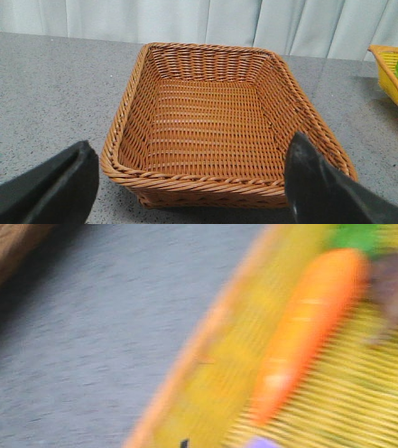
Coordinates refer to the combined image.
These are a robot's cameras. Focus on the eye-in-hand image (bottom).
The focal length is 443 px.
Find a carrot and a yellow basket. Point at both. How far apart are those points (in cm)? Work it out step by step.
Carrot: at (305, 338), depth ≈ 31.7 cm
Yellow basket: at (180, 384), depth ≈ 27.9 cm
Difference across the image ≈ 9.6 cm
Depth difference = 31.7 - 27.9 = 3.8 cm
Total distance = √(difference across the image² + depth difference²) = √(9.6² + 3.8²) = 10.3 cm
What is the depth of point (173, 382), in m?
0.279
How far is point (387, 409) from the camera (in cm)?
31.7
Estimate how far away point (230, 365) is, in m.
0.311
